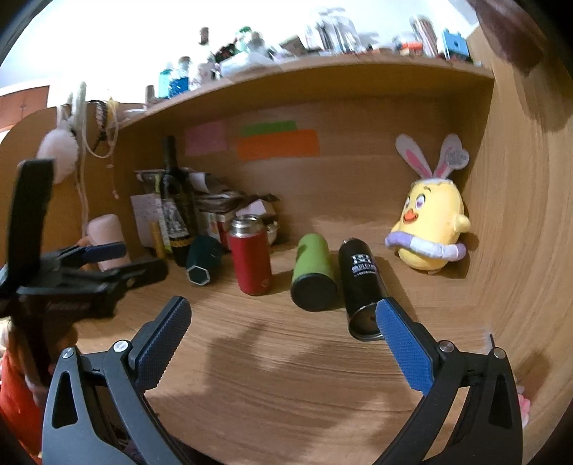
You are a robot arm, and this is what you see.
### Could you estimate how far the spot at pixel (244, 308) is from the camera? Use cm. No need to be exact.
That's 33 cm.

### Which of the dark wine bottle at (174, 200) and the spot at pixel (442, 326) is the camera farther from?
The dark wine bottle at (174, 200) is more distant.

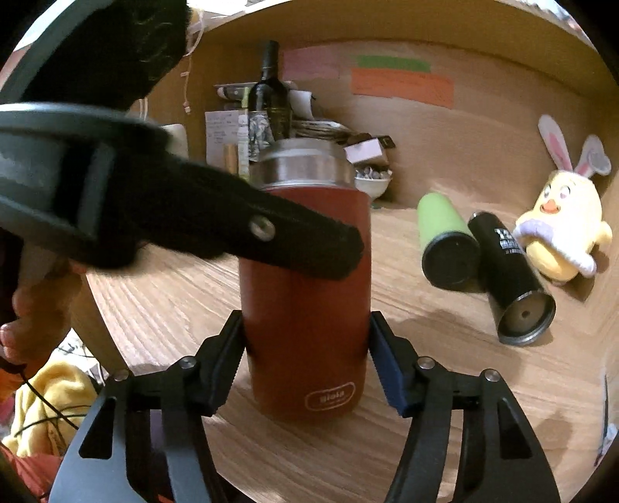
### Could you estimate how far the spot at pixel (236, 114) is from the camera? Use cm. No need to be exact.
That's 40 cm.

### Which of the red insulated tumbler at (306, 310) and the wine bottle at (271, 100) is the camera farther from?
The wine bottle is more distant.

